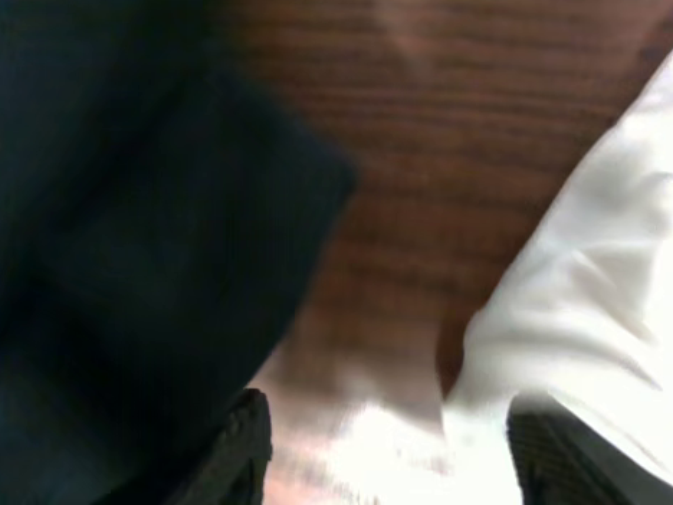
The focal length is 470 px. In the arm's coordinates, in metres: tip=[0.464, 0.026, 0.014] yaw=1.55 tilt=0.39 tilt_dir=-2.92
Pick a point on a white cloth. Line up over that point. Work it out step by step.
White cloth: pixel (660, 320)
Going straight down, the gripper lands at: (394, 377)
Error right in the image ≈ 0.060 m
Error up in the image ≈ 0.017 m
Image right, in the arm's axes = (cos(yaw), sin(yaw)) = (cos(1.55), sin(1.55)) = (0.021, 1.000)
Image up, in the arm's axes = (-sin(yaw), cos(yaw)) = (-1.000, 0.021)
Move = error right * image right + error up * image up = 0.060 * (0.021, 1.000) + 0.017 * (-1.000, 0.021) = (-0.016, 0.060) m
New position = tip + move = (0.464, 0.026) + (-0.016, 0.060) = (0.448, 0.086) m
Distance to move = sqrt((-0.016)^2 + 0.060^2) = 0.062 m
Lined up before moving (within 0.02 m)? 0.062 >= 0.02, so no
